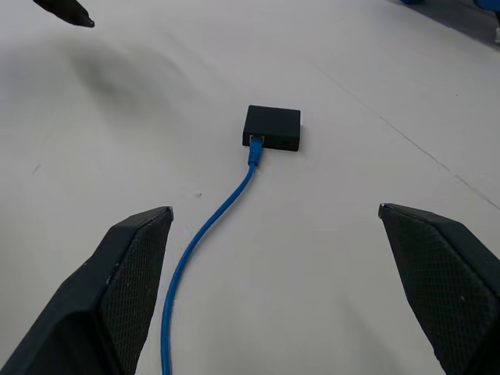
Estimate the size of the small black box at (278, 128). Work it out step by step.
Real size ≈ 5.1 cm
Edges: (244, 125), (299, 131)
Size in pixels = √((299 - 244)² + (131 - 125)²) = 55 px
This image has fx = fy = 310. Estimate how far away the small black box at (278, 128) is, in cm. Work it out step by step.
Depth = focal length × real size / size in pixels = 310 × 5.1 / 55 = 28.7 cm
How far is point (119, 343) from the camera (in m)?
0.06
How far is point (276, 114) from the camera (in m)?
0.30
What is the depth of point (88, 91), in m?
0.34
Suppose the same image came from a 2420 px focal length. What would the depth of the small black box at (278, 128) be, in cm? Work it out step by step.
Depth = focal length × real size / size in pixels = 2420 × 5.1 / 55 = 224.4 cm
